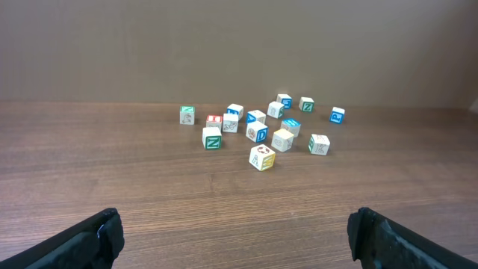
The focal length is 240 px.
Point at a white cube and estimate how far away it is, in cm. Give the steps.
Position in the image: (319, 143)
Edge pixels: (309, 143), (328, 146)
Size in pixels = sqrt((328 - 309)^2 + (146 - 143)^2) = 19 px
True size: about 3.6 cm
Distance from the camera = focal length * true size / size in pixels = 240 * 3.6 / 19 = 45.5 cm
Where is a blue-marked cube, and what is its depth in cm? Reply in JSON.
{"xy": [337, 114], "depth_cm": 60.4}
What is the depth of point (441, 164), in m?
0.496
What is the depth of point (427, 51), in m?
0.703
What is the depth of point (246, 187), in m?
0.368
